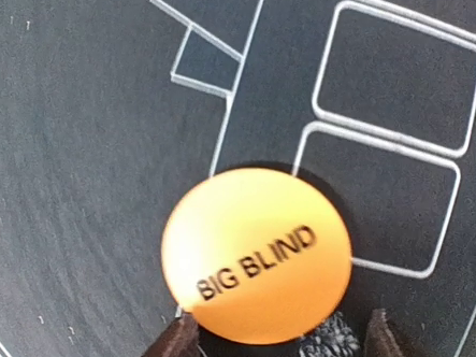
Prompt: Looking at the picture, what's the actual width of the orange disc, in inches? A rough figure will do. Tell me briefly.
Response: Something like 2 inches.

